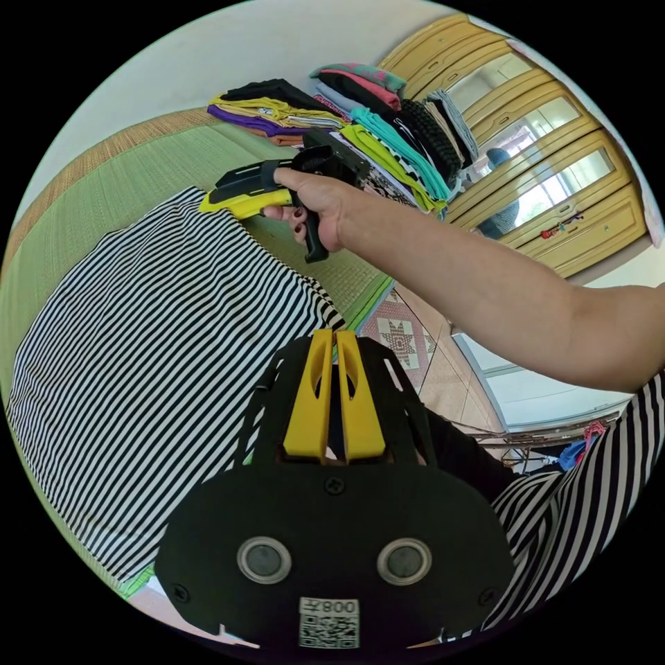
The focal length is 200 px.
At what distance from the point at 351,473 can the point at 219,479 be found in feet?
0.137

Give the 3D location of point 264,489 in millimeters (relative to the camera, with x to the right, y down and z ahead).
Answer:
(-20, 44, 45)

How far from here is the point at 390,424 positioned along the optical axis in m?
0.070

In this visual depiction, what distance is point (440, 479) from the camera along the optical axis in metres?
0.046

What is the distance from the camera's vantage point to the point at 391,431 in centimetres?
6.7

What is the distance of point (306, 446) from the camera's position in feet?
0.207

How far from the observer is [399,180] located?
604 mm

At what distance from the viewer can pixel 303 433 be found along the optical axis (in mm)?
68

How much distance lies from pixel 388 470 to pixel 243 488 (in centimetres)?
4.4

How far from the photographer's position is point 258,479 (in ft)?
0.156

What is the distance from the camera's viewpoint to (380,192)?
2.230ft

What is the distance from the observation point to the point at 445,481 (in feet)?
0.148

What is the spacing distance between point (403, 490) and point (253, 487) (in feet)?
0.145

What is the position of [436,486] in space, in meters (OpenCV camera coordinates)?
(0.031, 0.045, 0.044)

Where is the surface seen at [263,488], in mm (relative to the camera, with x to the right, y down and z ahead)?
(-21, 44, 45)

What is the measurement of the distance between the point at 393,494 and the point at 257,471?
41mm
